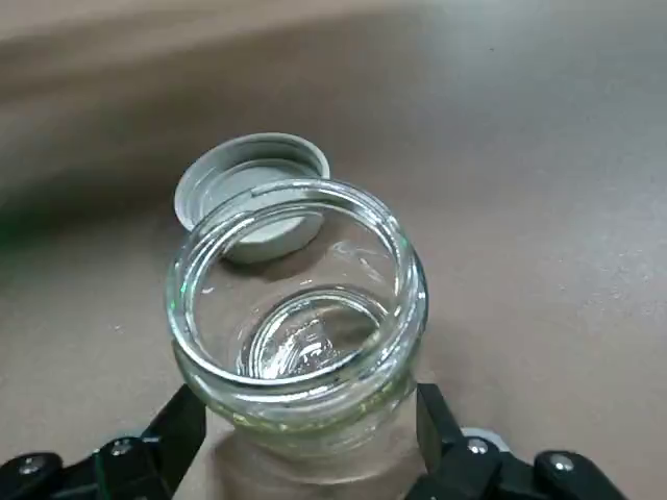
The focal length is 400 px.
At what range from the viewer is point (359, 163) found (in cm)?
24.8

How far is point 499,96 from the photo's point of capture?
27.0 centimetres

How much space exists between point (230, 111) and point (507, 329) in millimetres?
239

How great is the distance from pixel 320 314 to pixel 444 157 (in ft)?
0.409

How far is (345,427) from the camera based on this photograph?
112 mm

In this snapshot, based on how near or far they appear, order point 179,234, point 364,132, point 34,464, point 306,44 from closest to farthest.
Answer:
point 34,464
point 179,234
point 364,132
point 306,44

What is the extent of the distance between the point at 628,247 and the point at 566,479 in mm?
146

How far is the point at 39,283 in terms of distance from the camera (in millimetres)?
223

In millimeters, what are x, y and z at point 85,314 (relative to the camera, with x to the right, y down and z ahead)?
(-128, 32, 206)

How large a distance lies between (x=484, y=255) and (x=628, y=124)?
0.135 m

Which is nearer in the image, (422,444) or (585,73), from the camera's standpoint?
(422,444)

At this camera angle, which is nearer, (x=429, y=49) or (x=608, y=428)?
(x=608, y=428)

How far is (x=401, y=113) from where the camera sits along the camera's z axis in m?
0.272

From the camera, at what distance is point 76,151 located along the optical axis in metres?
0.294

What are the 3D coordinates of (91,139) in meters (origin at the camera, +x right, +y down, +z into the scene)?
(-0.183, -0.085, 0.301)

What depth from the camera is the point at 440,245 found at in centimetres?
20.5

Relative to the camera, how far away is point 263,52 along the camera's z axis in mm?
346
